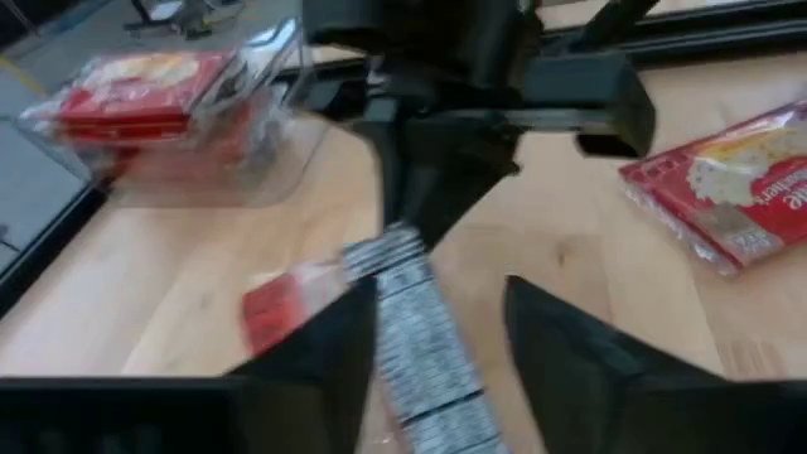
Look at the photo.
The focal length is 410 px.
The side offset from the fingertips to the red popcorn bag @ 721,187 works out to 190 mm to the right.
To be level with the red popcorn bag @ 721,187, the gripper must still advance 156 mm.
